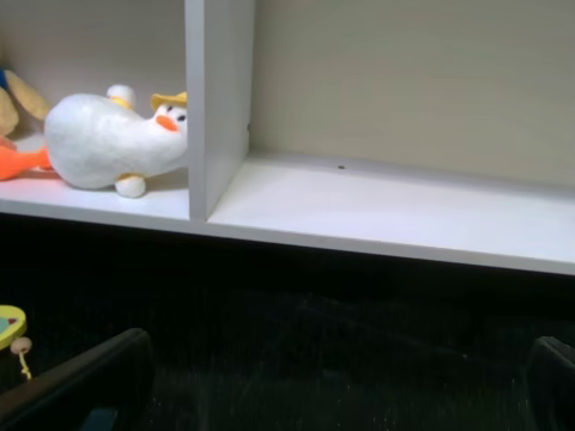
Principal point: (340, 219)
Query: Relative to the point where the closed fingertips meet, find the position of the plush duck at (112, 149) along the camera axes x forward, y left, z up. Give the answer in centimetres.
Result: (19.7, 17.4, 8.4)
